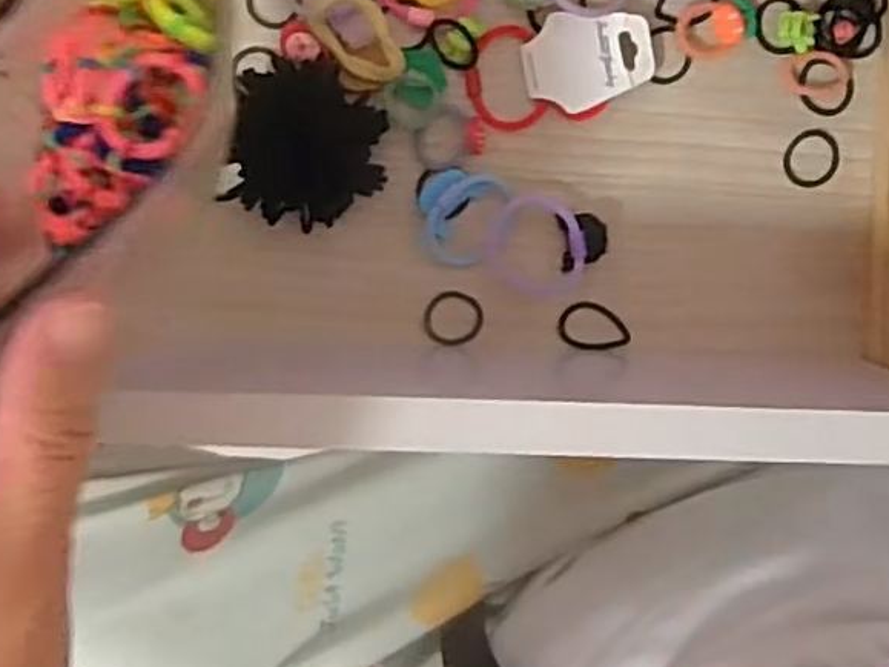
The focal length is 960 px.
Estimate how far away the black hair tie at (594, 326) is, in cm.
35.2
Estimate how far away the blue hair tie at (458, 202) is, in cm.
34.4
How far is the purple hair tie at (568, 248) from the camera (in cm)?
34.5
